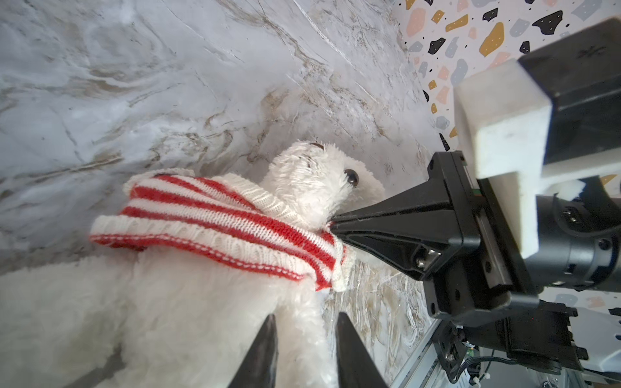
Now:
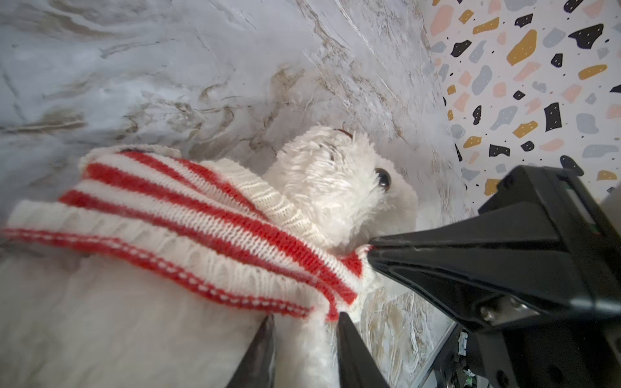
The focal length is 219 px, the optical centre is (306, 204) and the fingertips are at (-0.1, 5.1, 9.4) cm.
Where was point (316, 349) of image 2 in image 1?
[307, 302]
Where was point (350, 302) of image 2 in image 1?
[332, 267]
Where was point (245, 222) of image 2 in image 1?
[249, 216]
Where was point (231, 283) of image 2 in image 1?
[243, 255]
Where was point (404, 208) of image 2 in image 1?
[371, 198]
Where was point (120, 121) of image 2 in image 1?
[146, 153]
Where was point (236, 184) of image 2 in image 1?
[240, 191]
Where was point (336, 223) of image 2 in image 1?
[316, 213]
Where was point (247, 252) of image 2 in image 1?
[252, 235]
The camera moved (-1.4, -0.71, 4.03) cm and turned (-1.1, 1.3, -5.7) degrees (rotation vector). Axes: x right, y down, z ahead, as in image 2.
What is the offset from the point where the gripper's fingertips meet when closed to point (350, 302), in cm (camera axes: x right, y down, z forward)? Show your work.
Match in image 1: (332, 267)
Lens distortion: small
Corrected for the turn = (332, 267) rotated by (1.1, -1.3, 5.7) degrees = (321, 264)
Shift in y = 264 - 302 = -38 px
Pixels from centre = 264 - 204 = 60 px
Depth = (focal length * move down - pixels from centre * move ahead) / shift = (219 * (-0.71) - 60 * 4.03) / (-38) = (-155.49 - 241.8) / (-38) = -397.29 / (-38) = 10.5 cm
Right of the camera ~ 2.1 cm
Down from the camera ~ 4.4 cm
Offset = (right, down, depth) - fingertips = (2.1, 4.4, 10.5) - (-0.1, 5.1, 9.4) = (2.2, -0.7, 1.1) cm
Between the fingers? maybe
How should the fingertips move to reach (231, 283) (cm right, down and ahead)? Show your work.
Match in image 1: (243, 255)
Lens distortion: small
Corrected for the turn = (243, 255) rotated by (1.1, -1.3, 5.7) degrees = (233, 244)
Shift in y = 244 - 283 = -39 px
Pixels from centre = 244 - 204 = 40 px
Depth = (focal length * move down - pixels from centre * move ahead) / shift = (219 * (-0.71) - 40 * 4.03) / (-39) = (-155.49 - 161.2) / (-39) = -316.69 / (-39) = 8.1 cm
Right of the camera ~ -2.8 cm
Down from the camera ~ 2.7 cm
Offset = (right, down, depth) - fingertips = (-2.8, 2.7, 8.1) - (-0.1, 5.1, 9.4) = (-2.7, -2.4, -1.3) cm
Between the fingers? no
